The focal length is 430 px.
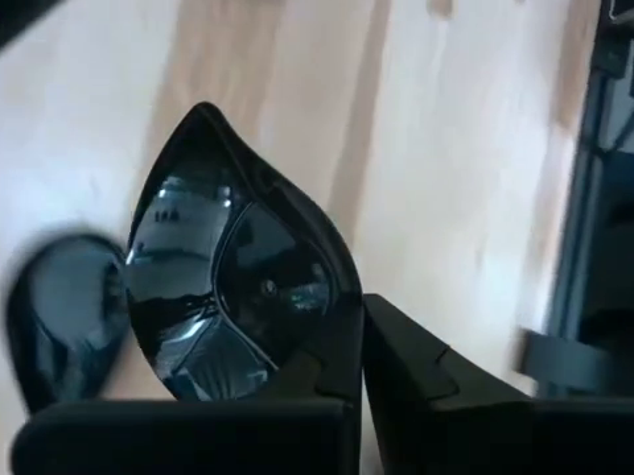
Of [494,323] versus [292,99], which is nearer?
[292,99]

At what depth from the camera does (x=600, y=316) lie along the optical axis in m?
0.256

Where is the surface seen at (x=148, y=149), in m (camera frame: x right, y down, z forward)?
(-0.075, -0.039, 0.192)

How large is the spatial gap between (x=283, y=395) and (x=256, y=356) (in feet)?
0.208

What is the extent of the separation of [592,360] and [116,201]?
267 mm

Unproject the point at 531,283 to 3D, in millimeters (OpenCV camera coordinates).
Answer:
(124, 26, 243)

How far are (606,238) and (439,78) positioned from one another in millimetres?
144

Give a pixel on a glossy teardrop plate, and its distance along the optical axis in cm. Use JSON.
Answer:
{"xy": [235, 297], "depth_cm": 12.2}

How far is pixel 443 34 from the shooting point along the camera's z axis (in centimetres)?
23.1

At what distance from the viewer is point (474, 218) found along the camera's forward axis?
0.768 ft

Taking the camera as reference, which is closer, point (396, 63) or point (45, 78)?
point (45, 78)

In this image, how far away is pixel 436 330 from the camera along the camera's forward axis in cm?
22.7

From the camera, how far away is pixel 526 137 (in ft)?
0.800

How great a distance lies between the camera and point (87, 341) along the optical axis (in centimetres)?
17.8

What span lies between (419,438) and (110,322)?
0.520 ft

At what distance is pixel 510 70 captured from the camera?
242 millimetres

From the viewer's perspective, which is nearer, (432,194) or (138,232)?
(138,232)

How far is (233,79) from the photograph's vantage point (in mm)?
202
